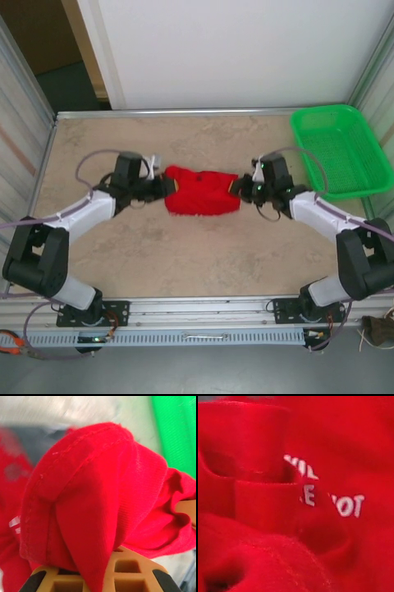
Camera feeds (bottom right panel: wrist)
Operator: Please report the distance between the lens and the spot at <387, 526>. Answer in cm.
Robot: 16.6cm
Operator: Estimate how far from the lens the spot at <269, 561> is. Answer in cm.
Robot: 7.3cm
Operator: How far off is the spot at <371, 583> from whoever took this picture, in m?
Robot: 0.161m
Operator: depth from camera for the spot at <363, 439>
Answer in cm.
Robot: 18.2cm
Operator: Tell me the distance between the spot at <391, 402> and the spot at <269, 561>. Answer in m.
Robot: 0.127m
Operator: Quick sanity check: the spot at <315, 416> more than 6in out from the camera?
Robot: Yep
